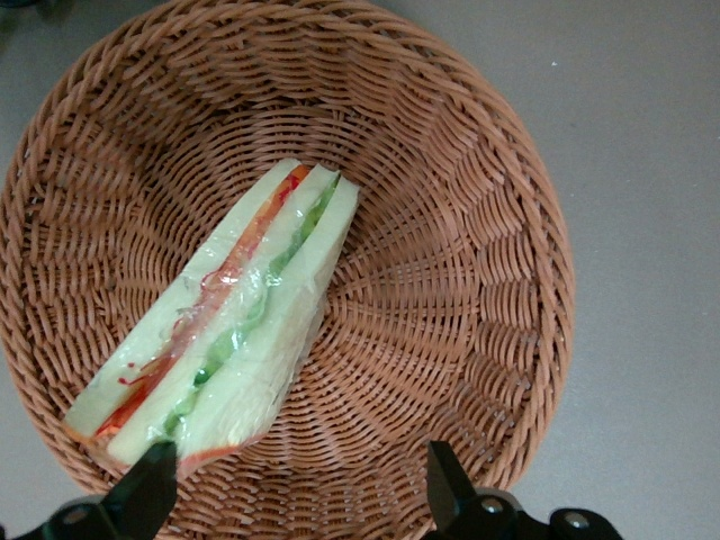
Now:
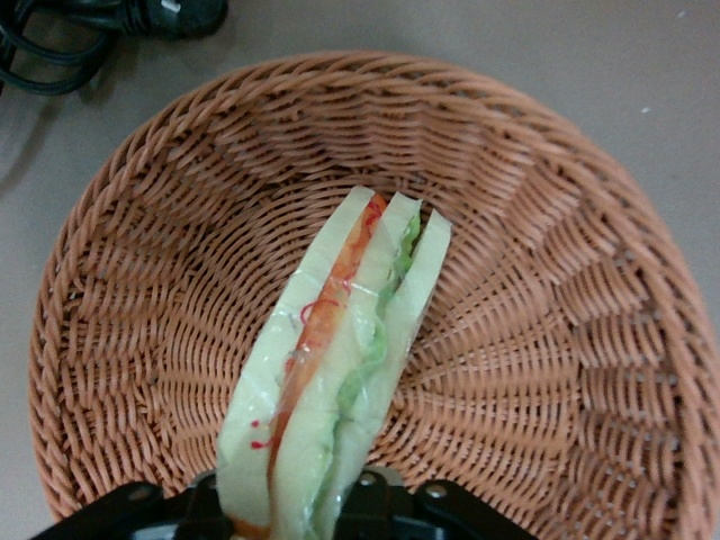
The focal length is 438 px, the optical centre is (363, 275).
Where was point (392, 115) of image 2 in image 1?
[326, 49]
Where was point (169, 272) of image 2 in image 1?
[126, 188]
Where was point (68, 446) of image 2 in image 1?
[31, 335]
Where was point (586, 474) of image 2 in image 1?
[476, 372]
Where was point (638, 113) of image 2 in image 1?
[548, 65]
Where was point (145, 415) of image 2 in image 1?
[103, 317]
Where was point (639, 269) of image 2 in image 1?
[519, 196]
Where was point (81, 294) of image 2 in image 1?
[42, 199]
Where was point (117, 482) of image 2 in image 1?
[77, 371]
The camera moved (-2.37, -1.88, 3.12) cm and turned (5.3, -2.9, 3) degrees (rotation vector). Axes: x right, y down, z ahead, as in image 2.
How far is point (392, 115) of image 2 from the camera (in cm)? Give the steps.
Match in image 1: (326, 49)
Lens distortion: small
With the camera's turn undone = (326, 49) rotated by (-5.3, 2.9, -3) degrees = (339, 100)
Disparity in x = 339 − 392 = -53 px
Pixels from centre = 339 − 363 = -24 px
Depth = (focal length × move right − pixels from centre × move ahead) / disparity = (438 × (-2.37) − (-24) × 3.12) / (-53) = (-1038.06 − (-74.88)) / (-53) = -963.18 / (-53) = 18.2 cm
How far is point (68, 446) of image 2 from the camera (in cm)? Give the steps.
Match in image 1: (31, 335)
Lens distortion: small
With the camera's turn undone = (31, 335) rotated by (-5.3, 2.9, -3) degrees = (63, 391)
Disparity in y = 391 − 446 = -55 px
Pixels from centre = 391 − 275 = 116 px
Depth = (focal length × move down − pixels from centre × move ahead) / disparity = (438 × (-1.88) − 116 × 3.12) / (-55) = (-823.44 − 361.92) / (-55) = -1185.36 / (-55) = 21.6 cm
